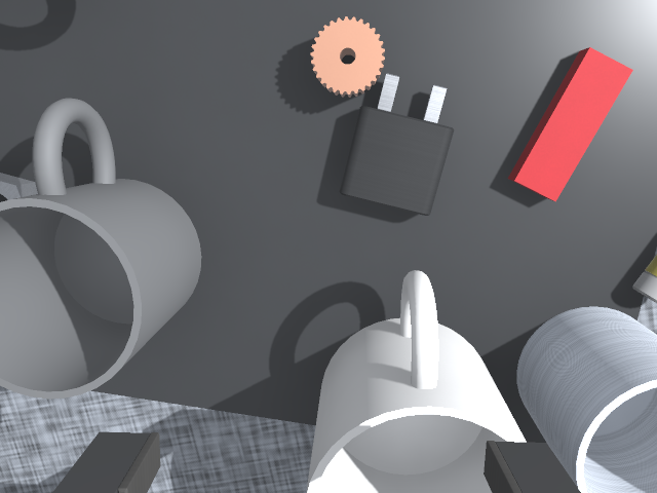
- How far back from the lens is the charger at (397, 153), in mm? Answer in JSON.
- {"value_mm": 258}
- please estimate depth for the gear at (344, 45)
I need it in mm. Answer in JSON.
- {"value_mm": 244}
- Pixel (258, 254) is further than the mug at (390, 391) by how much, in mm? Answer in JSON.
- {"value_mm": 75}
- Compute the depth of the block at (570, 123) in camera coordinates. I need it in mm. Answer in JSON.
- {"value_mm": 256}
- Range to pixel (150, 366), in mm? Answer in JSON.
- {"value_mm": 304}
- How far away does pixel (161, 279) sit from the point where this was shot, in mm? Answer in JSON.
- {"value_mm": 232}
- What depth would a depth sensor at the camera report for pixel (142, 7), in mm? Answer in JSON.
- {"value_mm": 267}
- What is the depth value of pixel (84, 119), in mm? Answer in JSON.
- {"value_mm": 237}
